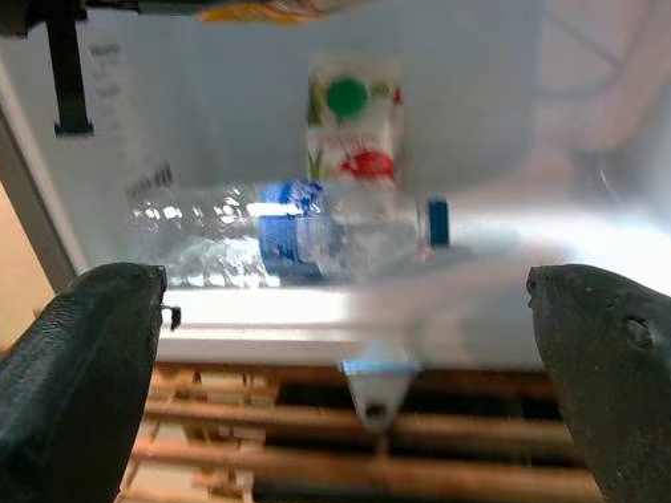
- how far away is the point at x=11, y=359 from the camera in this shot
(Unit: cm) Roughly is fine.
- 6 cm
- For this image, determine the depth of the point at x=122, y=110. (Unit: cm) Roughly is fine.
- 34 cm
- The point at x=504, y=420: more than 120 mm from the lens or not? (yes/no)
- yes
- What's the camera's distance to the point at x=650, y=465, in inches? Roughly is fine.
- 3 in
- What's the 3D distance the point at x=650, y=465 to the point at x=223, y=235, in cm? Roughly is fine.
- 29 cm
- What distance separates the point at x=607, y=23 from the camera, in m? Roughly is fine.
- 0.35 m
